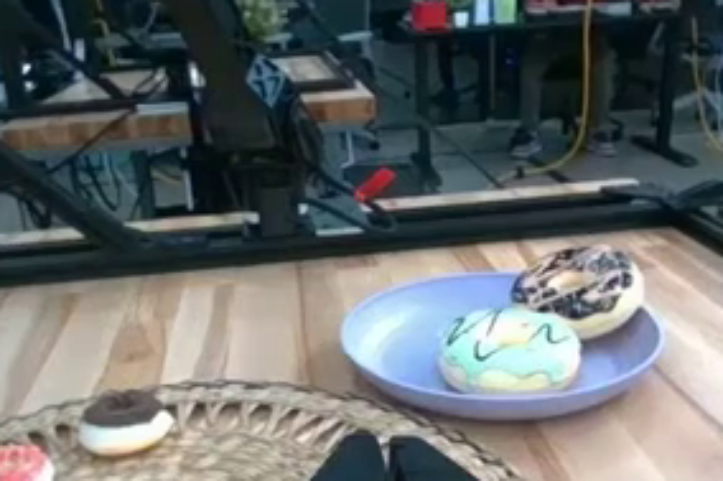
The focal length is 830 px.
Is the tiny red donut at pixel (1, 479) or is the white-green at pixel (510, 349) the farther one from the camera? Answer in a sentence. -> Of the tiny red donut at pixel (1, 479) and the white-green at pixel (510, 349), the more remote from the camera is the white-green.
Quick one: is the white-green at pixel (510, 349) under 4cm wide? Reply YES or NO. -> NO
